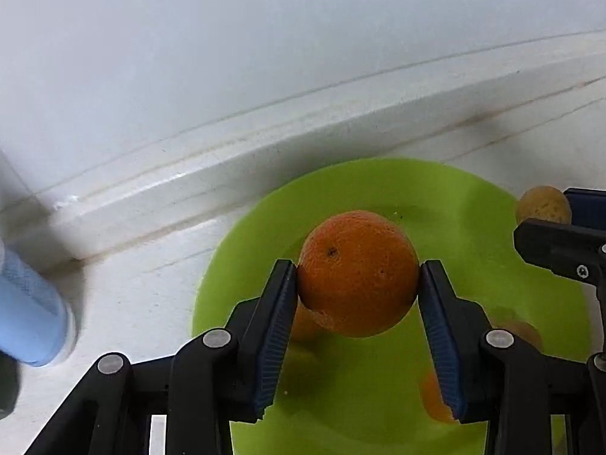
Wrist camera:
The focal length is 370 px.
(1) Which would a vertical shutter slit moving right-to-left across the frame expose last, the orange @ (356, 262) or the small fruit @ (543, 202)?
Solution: The orange
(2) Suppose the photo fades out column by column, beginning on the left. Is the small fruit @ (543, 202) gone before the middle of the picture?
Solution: No
